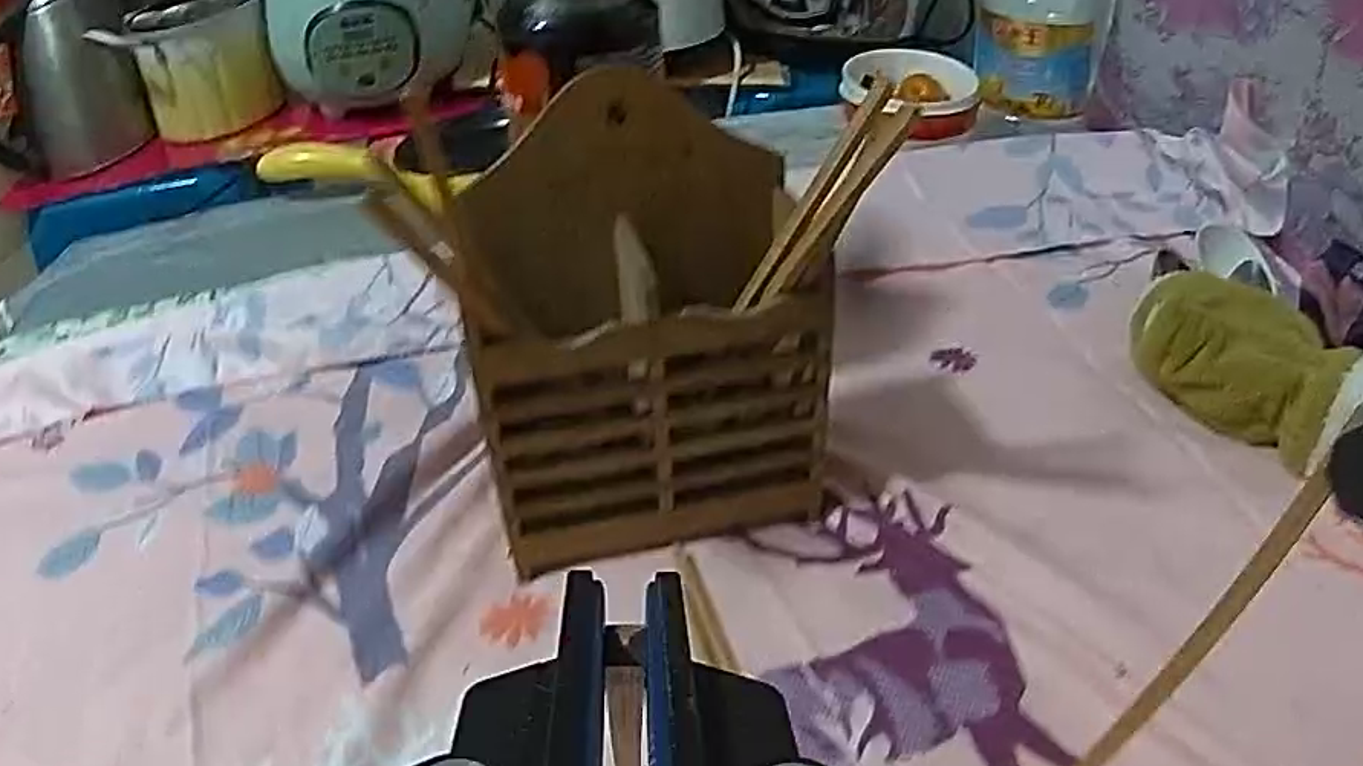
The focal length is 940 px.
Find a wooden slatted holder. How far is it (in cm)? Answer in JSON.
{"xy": [649, 410], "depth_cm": 37.6}
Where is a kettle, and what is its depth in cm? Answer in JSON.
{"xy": [80, 94], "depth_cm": 87.4}
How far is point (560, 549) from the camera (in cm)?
40.1
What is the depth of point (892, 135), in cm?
29.4
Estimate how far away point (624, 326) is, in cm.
35.3
